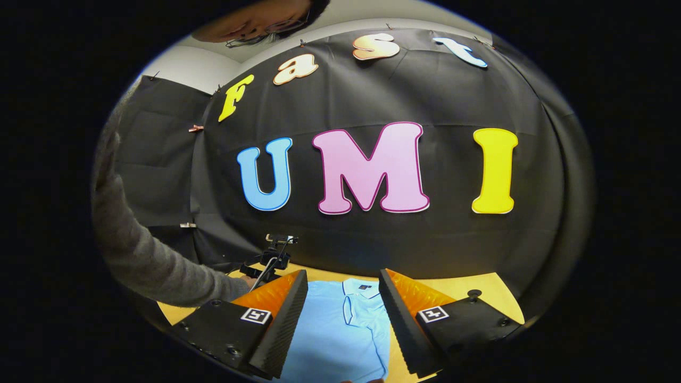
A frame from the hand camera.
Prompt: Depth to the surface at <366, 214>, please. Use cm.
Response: 53.7 centimetres

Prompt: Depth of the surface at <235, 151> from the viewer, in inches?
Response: 27.0 inches

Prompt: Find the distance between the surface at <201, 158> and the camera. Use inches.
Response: 29.2 inches

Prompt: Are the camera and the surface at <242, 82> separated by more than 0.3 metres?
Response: yes

